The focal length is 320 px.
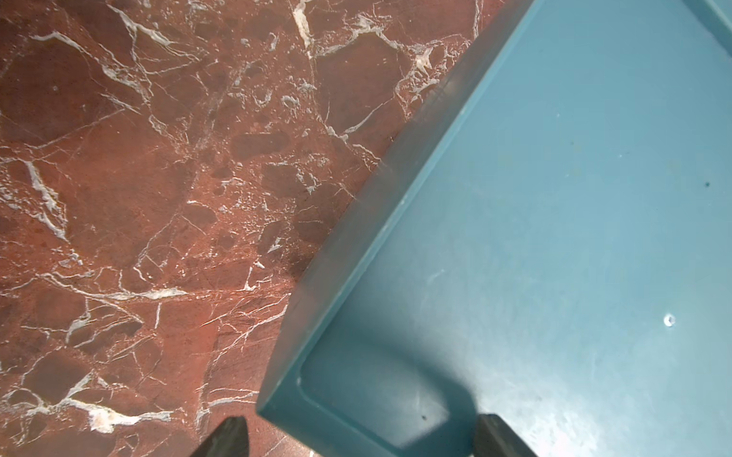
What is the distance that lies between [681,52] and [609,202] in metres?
0.05

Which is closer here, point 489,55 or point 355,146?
point 489,55

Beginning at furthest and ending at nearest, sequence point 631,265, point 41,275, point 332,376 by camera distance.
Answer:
1. point 41,275
2. point 631,265
3. point 332,376

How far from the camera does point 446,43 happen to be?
33.7 cm

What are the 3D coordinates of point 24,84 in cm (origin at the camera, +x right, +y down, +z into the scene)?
(-28.6, -11.3, 26.6)

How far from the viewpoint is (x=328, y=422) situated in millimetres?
82

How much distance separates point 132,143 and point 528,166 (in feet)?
1.04

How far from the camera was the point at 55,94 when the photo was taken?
269mm

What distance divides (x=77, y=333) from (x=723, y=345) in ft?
1.33

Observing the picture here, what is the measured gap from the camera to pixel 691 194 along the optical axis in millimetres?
112

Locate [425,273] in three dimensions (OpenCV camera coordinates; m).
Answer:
(0.017, 0.012, 0.091)

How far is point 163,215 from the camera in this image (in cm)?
28.2

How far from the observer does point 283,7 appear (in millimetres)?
308

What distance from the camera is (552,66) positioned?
0.10m

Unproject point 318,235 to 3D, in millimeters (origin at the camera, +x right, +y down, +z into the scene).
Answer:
(-46, 7, 306)

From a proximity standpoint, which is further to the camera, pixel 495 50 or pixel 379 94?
pixel 379 94

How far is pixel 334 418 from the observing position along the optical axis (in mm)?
82

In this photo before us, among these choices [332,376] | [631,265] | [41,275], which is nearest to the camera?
[332,376]

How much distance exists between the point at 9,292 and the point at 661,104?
432 mm

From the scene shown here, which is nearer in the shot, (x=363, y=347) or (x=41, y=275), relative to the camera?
(x=363, y=347)

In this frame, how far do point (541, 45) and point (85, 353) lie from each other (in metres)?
0.37

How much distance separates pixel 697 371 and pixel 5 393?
44.9 centimetres

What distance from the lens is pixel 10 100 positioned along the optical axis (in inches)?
10.36
